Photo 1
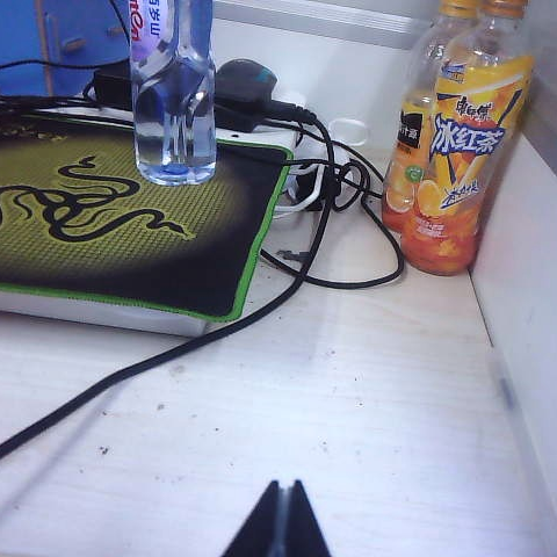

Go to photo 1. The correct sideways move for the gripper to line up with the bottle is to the left.
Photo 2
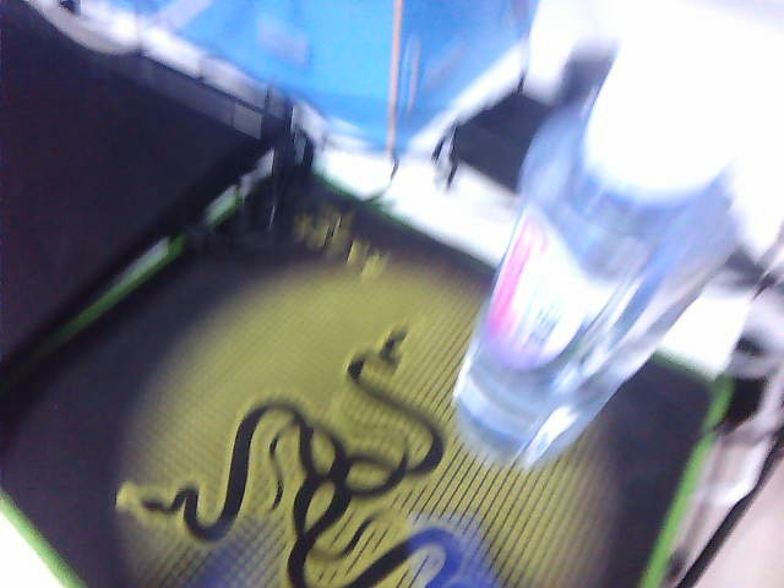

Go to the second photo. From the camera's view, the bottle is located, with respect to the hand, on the right.
